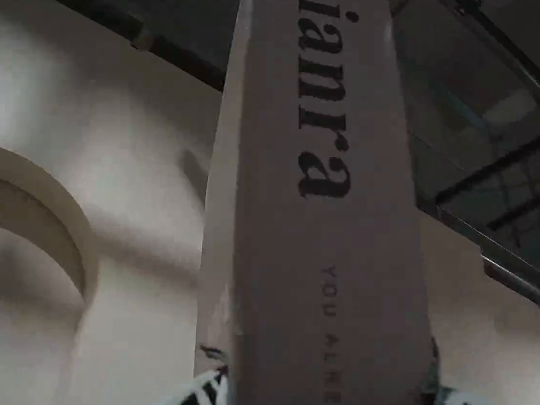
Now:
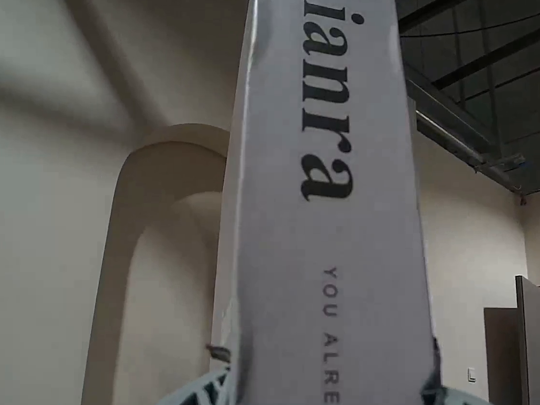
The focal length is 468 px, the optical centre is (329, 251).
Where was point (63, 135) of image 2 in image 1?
[191, 295]
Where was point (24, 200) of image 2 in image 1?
[159, 355]
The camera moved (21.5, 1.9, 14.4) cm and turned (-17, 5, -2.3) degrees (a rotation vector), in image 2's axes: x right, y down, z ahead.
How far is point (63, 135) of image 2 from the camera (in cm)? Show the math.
Match in image 1: (191, 295)
Lens distortion: too large to triangulate
Estimated depth ~ 138.9 cm
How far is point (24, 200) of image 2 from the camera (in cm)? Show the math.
Match in image 1: (159, 355)
Lens distortion: too large to triangulate
Estimated depth ~ 127.7 cm
